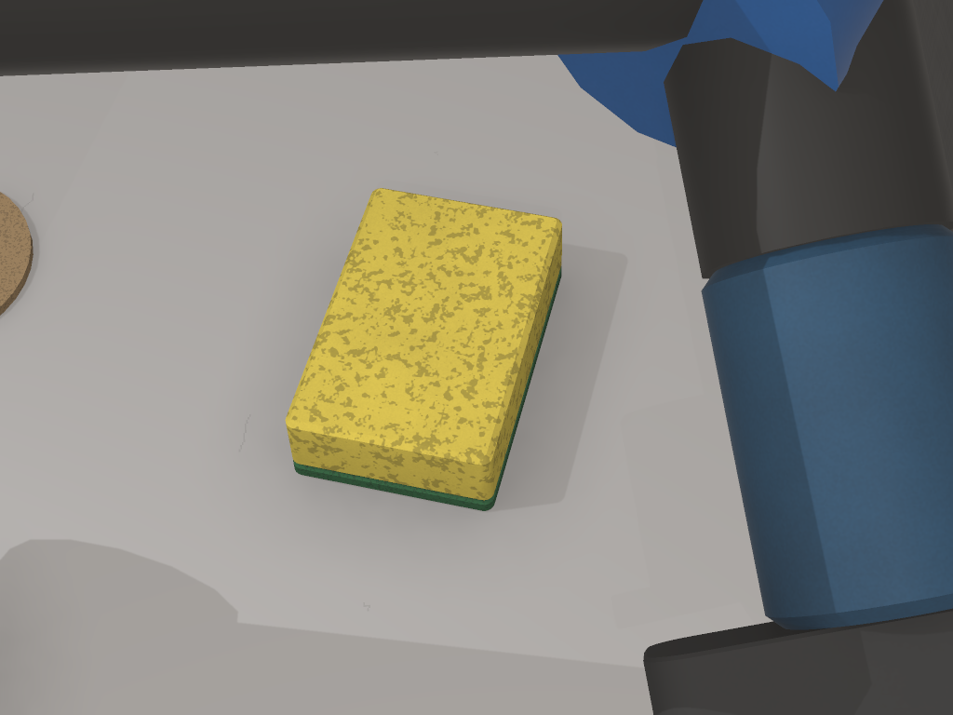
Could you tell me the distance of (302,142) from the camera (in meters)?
0.778

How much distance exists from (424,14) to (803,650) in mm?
138

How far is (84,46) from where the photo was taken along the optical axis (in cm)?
31.5

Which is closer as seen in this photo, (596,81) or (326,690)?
(596,81)

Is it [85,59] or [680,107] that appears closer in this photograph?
[85,59]

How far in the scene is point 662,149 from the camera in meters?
0.770

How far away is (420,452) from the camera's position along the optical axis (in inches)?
25.54

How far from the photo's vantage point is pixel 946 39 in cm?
122.7

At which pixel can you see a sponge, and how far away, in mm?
[427, 349], 673 mm

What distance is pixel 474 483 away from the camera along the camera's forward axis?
0.656 metres

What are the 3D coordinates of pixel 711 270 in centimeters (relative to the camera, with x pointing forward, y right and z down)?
(38.0, 4.7, -1.7)

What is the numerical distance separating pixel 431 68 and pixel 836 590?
0.480m

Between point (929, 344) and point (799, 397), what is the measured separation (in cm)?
2.6

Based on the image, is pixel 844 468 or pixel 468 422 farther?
pixel 468 422

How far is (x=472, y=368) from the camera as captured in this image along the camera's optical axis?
0.667m

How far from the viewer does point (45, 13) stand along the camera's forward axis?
0.305m

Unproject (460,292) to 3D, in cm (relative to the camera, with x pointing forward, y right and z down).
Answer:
(68.8, -0.6, -2.3)

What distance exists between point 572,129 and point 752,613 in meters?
0.231
